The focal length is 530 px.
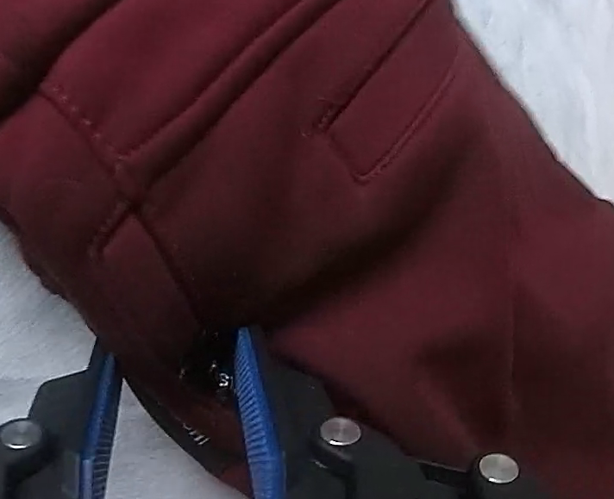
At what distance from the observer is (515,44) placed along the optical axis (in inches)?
11.01

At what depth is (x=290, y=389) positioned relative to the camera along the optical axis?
0.094m

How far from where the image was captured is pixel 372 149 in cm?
15.6

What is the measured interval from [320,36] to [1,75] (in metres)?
0.091

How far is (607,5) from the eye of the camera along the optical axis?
42.5cm

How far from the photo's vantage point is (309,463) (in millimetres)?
78

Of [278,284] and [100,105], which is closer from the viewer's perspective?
[100,105]

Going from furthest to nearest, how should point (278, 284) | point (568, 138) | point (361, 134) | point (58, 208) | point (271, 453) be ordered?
point (568, 138)
point (361, 134)
point (278, 284)
point (58, 208)
point (271, 453)

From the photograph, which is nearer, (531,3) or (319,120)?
(319,120)

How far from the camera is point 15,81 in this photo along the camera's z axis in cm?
9.9

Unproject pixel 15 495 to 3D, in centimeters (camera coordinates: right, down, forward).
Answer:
(-3.7, 3.5, 6.0)

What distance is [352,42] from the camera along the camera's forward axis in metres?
0.156

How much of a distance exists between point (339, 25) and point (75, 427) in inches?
5.21

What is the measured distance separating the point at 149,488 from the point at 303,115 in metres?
0.124

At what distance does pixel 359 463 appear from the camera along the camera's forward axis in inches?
2.95

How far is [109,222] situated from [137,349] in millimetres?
29

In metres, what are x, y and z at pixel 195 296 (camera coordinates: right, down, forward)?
(-0.024, 0.010, 0.114)

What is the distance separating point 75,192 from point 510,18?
0.928 feet

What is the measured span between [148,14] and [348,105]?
6.4 cm

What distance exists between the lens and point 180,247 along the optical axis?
111mm

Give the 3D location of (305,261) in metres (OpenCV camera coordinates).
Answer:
(0.000, 0.003, 0.137)

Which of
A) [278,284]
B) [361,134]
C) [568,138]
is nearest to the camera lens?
[278,284]

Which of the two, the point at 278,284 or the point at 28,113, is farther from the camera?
the point at 278,284
